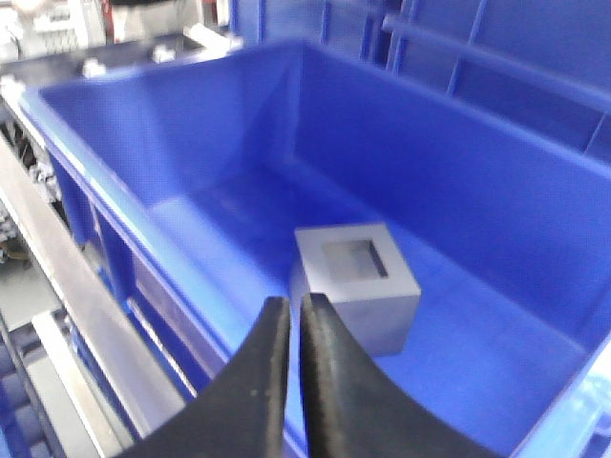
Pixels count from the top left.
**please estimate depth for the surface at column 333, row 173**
Estimated at 635 millimetres.

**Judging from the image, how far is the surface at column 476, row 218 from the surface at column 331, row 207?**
That's roughly 178 millimetres.

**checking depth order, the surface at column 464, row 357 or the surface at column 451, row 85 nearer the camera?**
The surface at column 464, row 357 is closer to the camera.

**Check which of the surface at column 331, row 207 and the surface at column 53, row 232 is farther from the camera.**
The surface at column 331, row 207, I'd say.

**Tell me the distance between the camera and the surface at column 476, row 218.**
I'd say 489 millimetres.

